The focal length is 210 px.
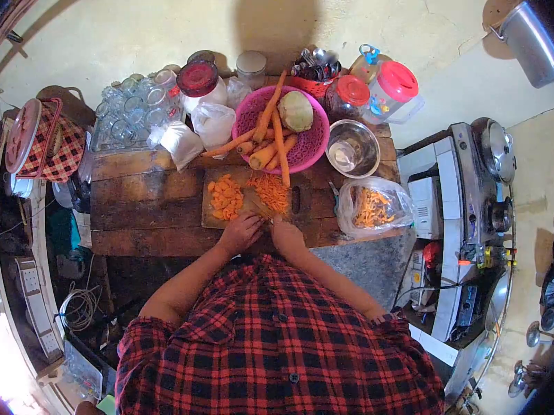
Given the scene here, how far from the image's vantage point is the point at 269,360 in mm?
172

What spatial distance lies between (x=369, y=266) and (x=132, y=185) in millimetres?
1576

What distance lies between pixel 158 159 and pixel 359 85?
25.72 inches

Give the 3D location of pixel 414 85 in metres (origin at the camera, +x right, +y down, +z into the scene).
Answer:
(0.402, -0.348, 0.447)

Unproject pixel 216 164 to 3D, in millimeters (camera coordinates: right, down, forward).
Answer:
(-178, -125, 600)

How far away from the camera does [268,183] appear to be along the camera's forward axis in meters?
0.581

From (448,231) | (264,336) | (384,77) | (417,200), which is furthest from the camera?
(417,200)

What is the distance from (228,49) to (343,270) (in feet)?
4.772

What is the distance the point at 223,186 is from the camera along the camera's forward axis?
1.857 feet

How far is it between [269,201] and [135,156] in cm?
47.2

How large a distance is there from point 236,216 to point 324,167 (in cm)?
28.8

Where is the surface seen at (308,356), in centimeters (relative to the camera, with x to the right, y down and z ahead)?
(3.4, 15.3, 17.9)

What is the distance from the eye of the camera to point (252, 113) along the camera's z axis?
0.599 meters

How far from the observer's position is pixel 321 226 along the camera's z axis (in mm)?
618

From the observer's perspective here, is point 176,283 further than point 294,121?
No

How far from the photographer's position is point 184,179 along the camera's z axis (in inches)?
22.91

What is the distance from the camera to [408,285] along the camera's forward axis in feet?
4.993

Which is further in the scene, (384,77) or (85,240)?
(85,240)

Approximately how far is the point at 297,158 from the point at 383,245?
1.261 meters

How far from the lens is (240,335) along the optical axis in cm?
20.0

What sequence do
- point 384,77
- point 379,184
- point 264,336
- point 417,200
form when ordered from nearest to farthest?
point 264,336 → point 384,77 → point 379,184 → point 417,200

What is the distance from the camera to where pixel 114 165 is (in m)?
0.570
